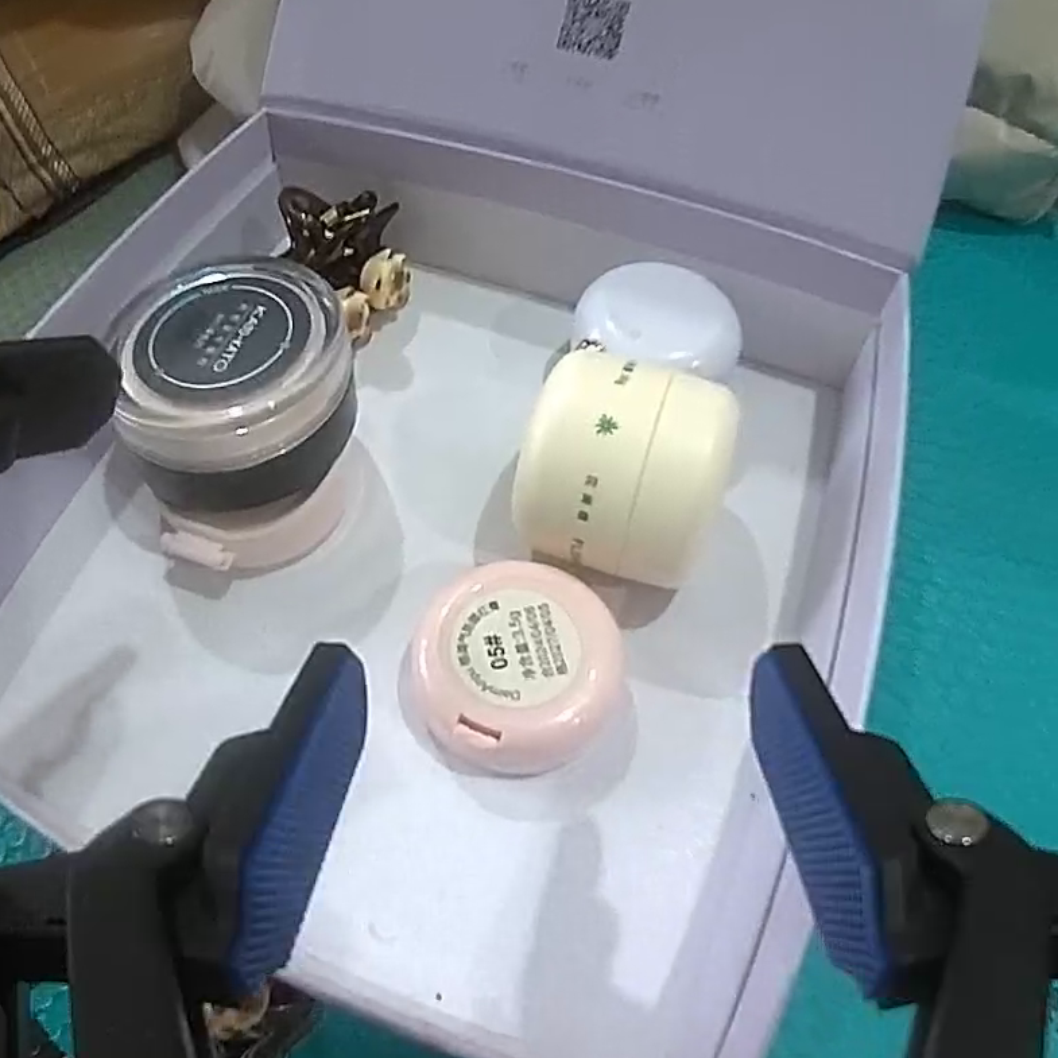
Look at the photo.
* **width across the small pink round compact seen at (514, 655):** 1.9 inches
* **measured depth of the small pink round compact seen at (514, 655):** 7.2 inches
